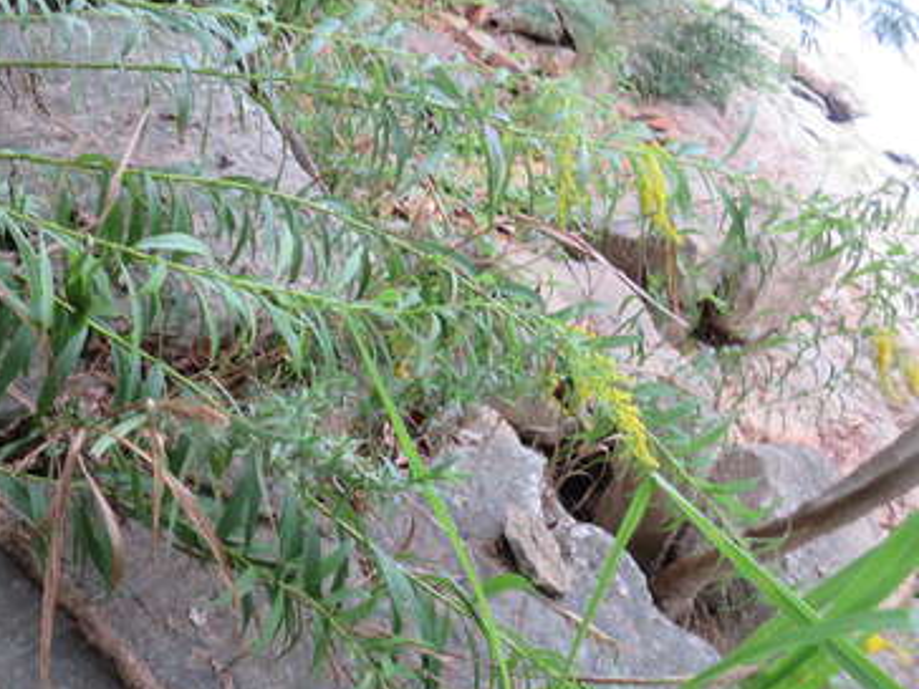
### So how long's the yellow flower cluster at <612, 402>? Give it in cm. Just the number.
10.0

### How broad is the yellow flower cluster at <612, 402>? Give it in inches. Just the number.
1.6

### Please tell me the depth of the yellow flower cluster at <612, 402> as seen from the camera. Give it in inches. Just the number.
34.6

